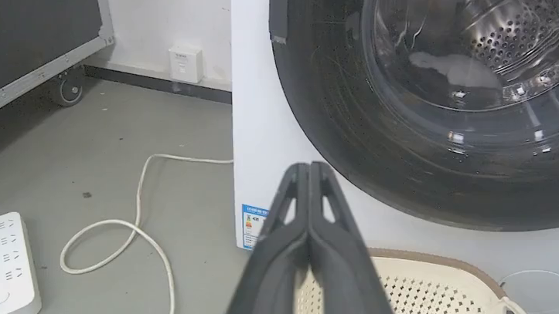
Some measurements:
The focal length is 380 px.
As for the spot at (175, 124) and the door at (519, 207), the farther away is the spot at (175, 124).
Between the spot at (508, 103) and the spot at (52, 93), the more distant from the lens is the spot at (52, 93).
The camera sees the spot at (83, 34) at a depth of 108.6 cm.
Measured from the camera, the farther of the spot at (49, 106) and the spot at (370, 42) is the spot at (49, 106).
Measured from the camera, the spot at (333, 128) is 46.2 cm away.
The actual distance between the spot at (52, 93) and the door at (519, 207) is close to 119.1 cm.
